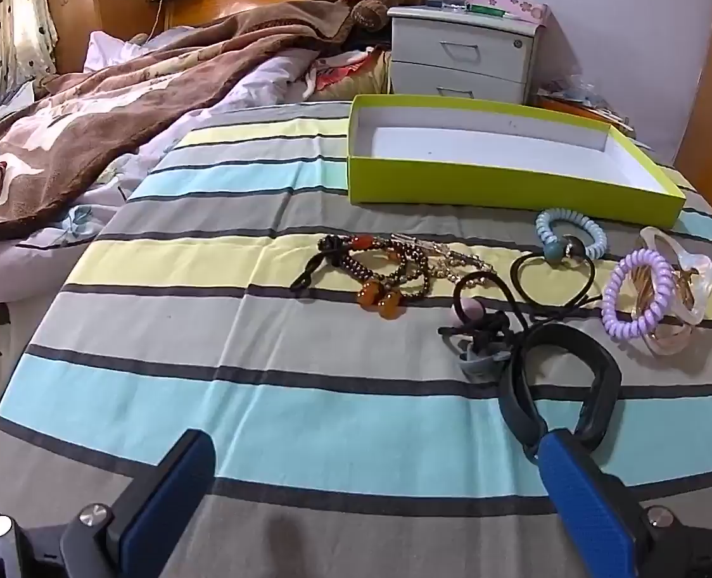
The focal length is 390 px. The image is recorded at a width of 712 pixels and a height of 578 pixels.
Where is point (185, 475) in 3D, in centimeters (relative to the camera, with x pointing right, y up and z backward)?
(-4.6, -4.8, -8.8)

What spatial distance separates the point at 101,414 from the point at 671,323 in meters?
0.319

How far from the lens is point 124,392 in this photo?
0.161 m

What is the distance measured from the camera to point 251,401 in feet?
0.519

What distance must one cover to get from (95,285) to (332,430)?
0.187 meters

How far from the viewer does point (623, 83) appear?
1.032 metres

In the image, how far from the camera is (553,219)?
0.247m

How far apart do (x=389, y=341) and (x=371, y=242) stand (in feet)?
0.204

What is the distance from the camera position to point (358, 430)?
148 millimetres

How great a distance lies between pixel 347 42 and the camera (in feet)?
3.400

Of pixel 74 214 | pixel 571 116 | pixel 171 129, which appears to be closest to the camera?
pixel 571 116

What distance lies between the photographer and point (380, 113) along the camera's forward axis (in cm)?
35.4

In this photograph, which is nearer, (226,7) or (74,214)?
(74,214)

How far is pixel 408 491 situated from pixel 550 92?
1430 millimetres

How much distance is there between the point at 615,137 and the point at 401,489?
1.327ft

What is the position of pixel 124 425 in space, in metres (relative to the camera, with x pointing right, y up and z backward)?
(-0.108, -0.060, -0.148)

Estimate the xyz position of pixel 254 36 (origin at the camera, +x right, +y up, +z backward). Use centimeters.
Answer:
(-28.9, 71.3, -90.1)

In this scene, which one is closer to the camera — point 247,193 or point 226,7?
point 247,193

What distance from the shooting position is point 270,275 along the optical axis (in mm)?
213

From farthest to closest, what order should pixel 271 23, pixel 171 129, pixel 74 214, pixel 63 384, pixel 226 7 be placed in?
1. pixel 226 7
2. pixel 271 23
3. pixel 171 129
4. pixel 74 214
5. pixel 63 384

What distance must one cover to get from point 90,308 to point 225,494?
0.501 ft

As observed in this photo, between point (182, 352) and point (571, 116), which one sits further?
point (571, 116)

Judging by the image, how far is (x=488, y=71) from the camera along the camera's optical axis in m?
0.896
